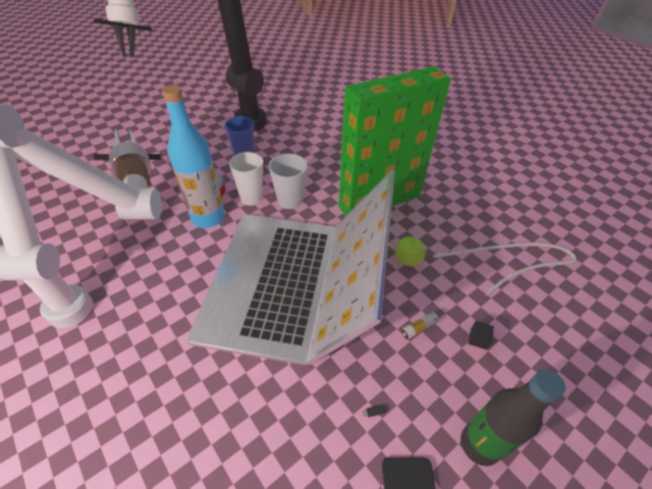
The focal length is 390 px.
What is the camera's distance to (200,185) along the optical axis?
0.778 meters

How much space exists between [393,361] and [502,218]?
17.91 inches

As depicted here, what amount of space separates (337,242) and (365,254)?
15.6 cm

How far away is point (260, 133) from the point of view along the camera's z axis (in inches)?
43.67

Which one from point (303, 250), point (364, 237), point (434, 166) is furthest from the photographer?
point (434, 166)

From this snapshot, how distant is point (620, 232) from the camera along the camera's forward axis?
0.879 m

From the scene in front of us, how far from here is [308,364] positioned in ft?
2.141

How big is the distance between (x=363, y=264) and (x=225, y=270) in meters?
0.295

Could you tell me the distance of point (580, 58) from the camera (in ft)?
4.856

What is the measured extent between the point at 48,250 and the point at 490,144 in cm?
105.9

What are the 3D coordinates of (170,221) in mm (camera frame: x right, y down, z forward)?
(-347, -51, 876)

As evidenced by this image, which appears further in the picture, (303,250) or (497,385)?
(303,250)

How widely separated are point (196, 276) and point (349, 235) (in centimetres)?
31.5

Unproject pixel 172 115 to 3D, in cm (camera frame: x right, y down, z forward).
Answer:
(-26.8, -22.5, 68.4)

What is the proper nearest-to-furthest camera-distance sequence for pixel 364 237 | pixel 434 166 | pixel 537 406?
pixel 537 406 → pixel 364 237 → pixel 434 166

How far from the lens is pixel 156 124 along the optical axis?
44.48 inches

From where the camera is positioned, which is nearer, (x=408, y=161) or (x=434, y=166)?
(x=408, y=161)

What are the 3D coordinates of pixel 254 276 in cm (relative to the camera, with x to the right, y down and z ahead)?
(-14.0, 6.3, 76.5)

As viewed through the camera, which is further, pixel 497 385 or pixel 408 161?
pixel 408 161

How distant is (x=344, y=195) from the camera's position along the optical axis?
2.820 feet

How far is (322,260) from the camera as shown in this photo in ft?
2.609

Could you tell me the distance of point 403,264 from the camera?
0.789 metres

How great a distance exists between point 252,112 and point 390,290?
651 millimetres
